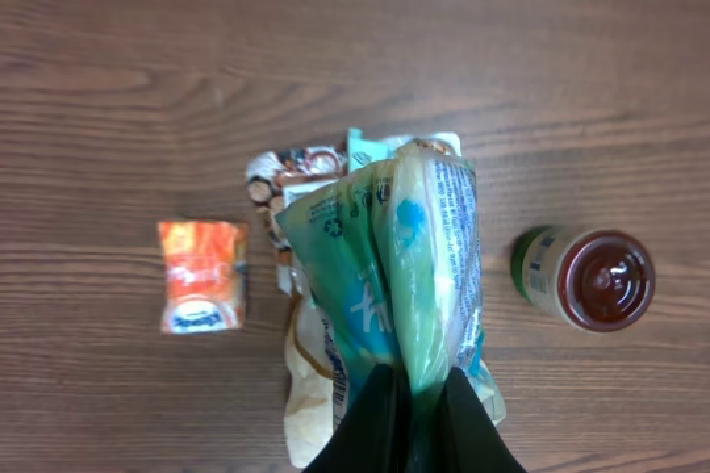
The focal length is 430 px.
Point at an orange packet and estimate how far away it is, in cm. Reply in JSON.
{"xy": [201, 243], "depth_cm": 27.5}
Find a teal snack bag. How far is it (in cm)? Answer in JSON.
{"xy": [380, 230], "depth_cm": 9.5}
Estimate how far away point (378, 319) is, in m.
0.094
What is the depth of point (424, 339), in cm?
8.5
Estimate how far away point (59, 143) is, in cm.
28.9
